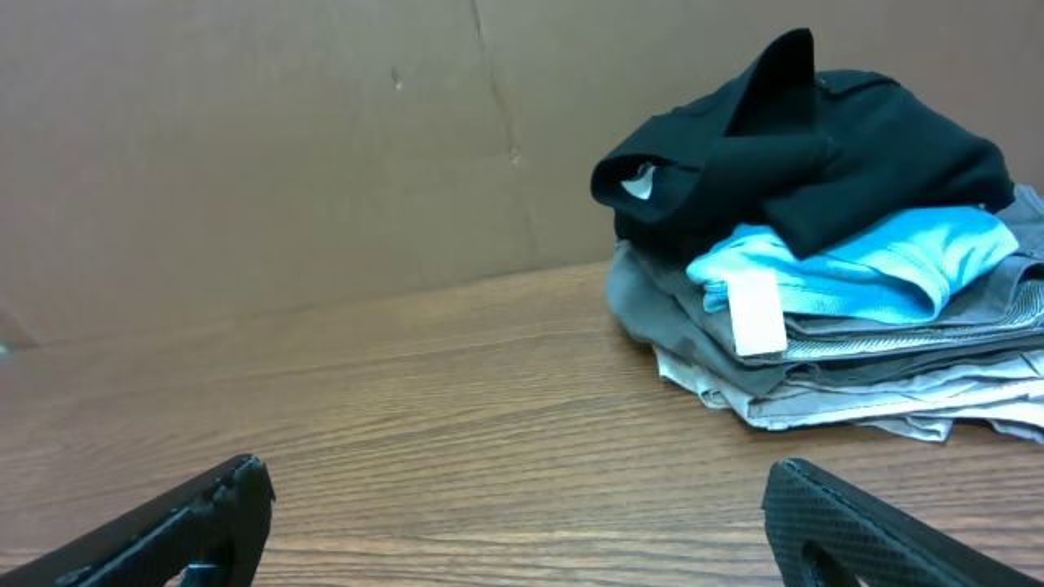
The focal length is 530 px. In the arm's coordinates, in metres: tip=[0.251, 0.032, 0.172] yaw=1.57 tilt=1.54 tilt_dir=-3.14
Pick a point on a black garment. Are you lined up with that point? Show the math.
Black garment: pixel (803, 154)
Spot straight below the gripper: below the picture
Offset right in the picture ~ 0.166 m
Offset up in the picture ~ 0.250 m
Picture right, in the arm's axes = (cos(yaw), sin(yaw)) = (cos(1.57), sin(1.57)) = (0.001, 1.000)
Picture up, in the arm's axes = (-sin(yaw), cos(yaw)) = (-1.000, 0.001)
Move = offset right * picture right + offset up * picture up = 0.166 * (0.001, 1.000) + 0.250 * (-1.000, 0.001) = (-0.250, 0.166) m
New position = tip + move = (0.251, 0.032) + (-0.250, 0.166) = (0.001, 0.198) m
Length of the move = sqrt((-0.250)**2 + 0.166**2) = 0.300 m
Lined up (within 0.02 m)? 0.300 >= 0.02, so no
